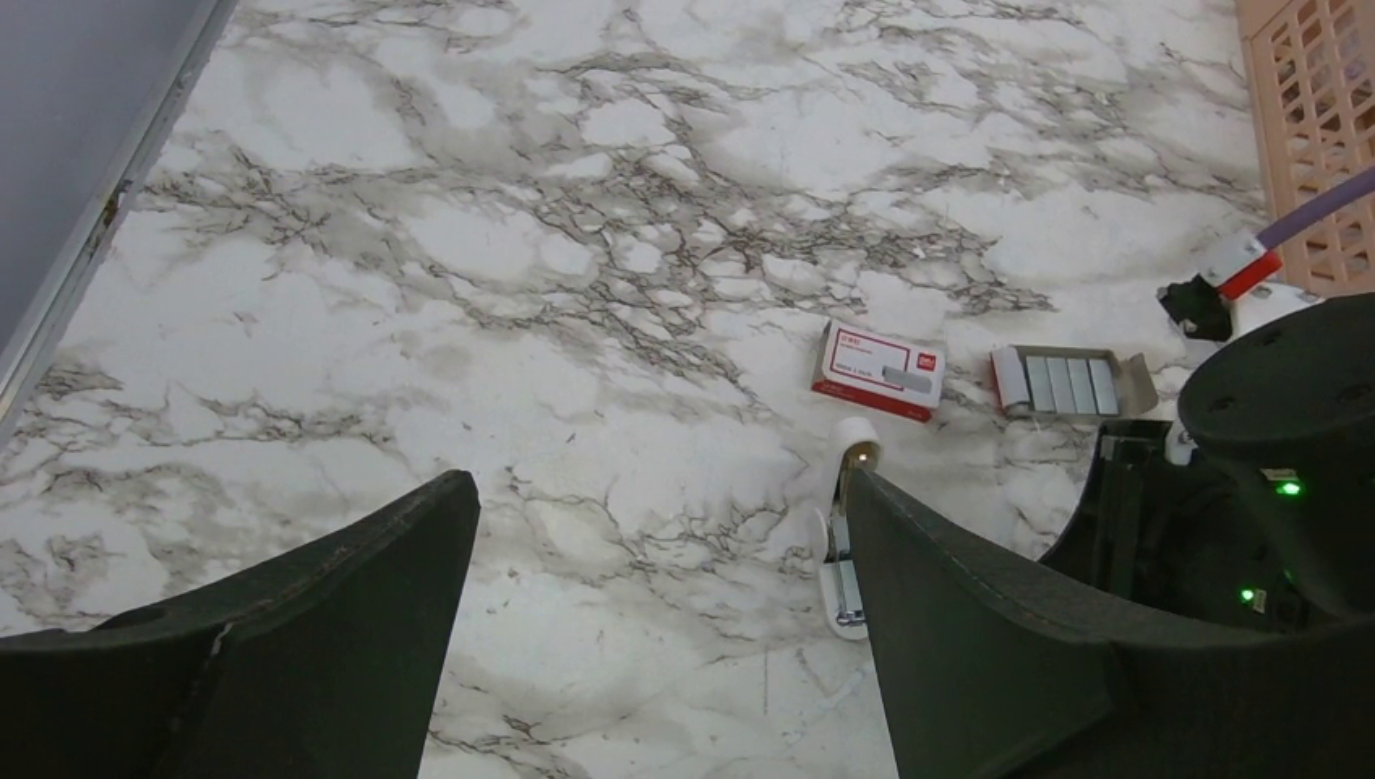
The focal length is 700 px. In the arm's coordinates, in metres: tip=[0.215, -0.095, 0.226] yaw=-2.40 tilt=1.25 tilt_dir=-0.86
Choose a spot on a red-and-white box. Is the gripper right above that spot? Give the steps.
Red-and-white box: pixel (876, 372)
Going straight down, the gripper lands at: (634, 597)
Gap right in the image ~ 0.129 m
Gap up in the image ~ 0.119 m
Image right, in the arm's axes = (cos(yaw), sin(yaw)) = (cos(-2.40), sin(-2.40)) = (-0.737, -0.675)
Image up, in the arm's axes = (-sin(yaw), cos(yaw)) = (0.675, -0.737)
Move = gap right * image right + gap up * image up = 0.129 * (-0.737, -0.675) + 0.119 * (0.675, -0.737) = (-0.015, -0.175) m
Target = tip + move = (0.215, -0.095) + (-0.015, -0.175) = (0.200, -0.270) m
Distance to move = sqrt((-0.015)**2 + (-0.175)**2) = 0.176 m
Lined up (within 0.02 m)? 0.176 >= 0.02, so no
